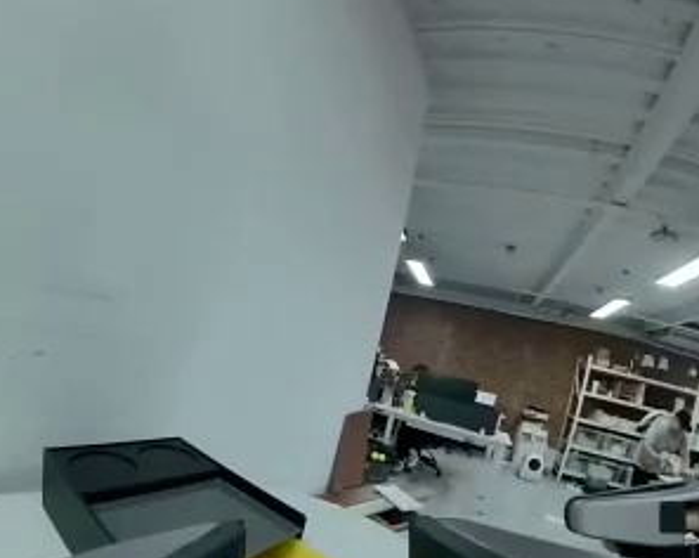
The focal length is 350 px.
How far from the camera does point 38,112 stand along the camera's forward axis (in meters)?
0.327

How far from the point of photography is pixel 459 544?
0.229 feet

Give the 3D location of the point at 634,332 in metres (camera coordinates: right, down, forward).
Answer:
(4.298, 0.628, 4.593)

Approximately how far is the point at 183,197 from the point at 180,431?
43.5 cm

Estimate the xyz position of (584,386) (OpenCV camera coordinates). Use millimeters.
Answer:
(3435, 1426, 4513)

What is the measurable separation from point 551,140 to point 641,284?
9.670 feet

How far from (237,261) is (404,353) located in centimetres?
473.5

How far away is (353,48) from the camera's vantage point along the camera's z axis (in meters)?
1.074

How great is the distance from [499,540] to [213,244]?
0.658 metres

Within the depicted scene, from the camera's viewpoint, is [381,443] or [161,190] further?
[381,443]

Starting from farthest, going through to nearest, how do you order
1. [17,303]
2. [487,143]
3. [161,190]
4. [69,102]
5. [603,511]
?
[487,143], [161,190], [69,102], [17,303], [603,511]

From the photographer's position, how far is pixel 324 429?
51.01 inches

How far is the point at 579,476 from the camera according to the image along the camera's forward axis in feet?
14.211

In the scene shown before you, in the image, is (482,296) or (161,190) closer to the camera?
(161,190)

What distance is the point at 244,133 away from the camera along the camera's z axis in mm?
683

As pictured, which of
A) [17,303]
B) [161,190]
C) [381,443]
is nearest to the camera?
[17,303]

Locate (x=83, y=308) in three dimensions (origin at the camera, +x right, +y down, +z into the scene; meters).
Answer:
(-0.361, 0.028, 0.411)

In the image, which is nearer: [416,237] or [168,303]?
[168,303]

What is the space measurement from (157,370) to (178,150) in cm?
36.9

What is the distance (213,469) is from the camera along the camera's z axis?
0.404 m

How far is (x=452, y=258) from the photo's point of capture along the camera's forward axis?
5159 mm

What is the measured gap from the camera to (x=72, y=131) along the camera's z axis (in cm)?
37.2

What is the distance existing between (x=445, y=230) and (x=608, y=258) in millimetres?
1893
